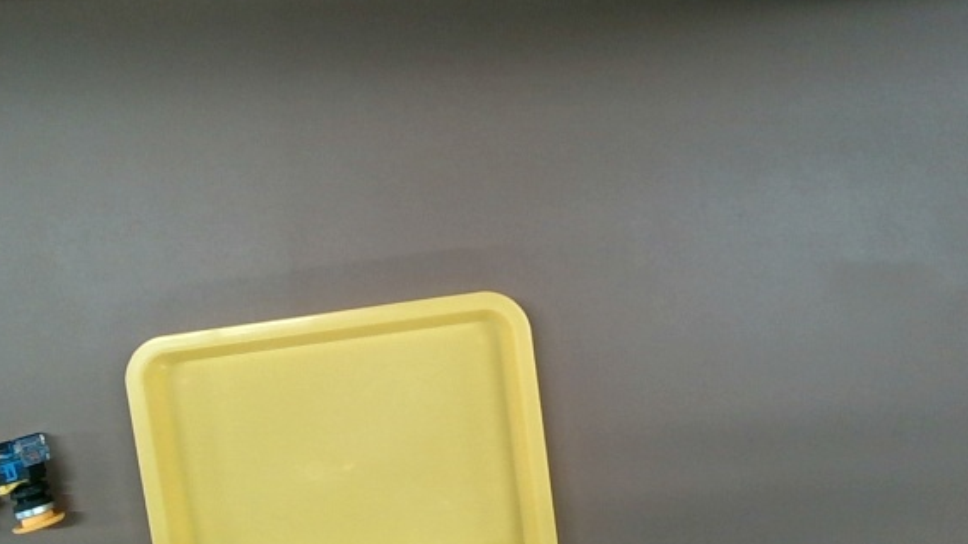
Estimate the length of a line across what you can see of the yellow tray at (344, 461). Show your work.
Actual size ≈ 33.2 cm
Edge pixels: (145, 499), (545, 443)
Size in the image = √((545 - 145)² + (499 - 443)²) = 404 px
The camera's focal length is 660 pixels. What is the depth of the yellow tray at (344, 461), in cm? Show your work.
Depth = focal length × actual size / size in the image = 660 × 33.2 / 404 = 54.2 cm
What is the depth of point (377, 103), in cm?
55.5
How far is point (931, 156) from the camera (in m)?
0.559
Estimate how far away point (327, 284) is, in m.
0.563
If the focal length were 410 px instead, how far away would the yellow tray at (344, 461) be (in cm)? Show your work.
Depth = focal length × actual size / size in the image = 410 × 33.2 / 404 = 33.7 cm
